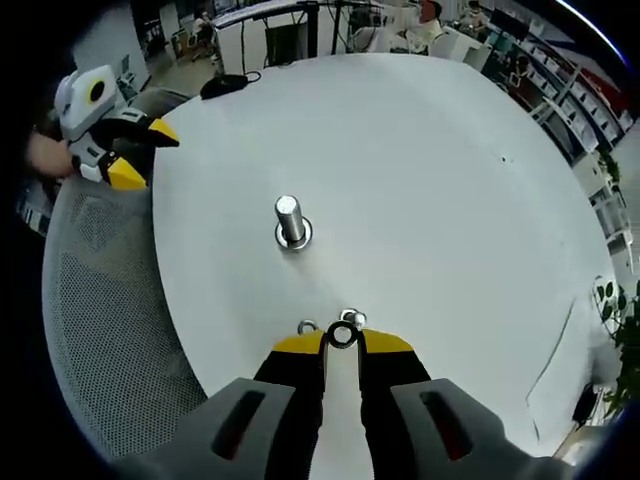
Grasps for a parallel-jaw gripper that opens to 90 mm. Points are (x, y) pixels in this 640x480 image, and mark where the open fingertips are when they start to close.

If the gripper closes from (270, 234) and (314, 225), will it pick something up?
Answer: Yes

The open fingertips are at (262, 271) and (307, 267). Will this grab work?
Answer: No

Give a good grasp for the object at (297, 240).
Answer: [[263, 208], [321, 241]]

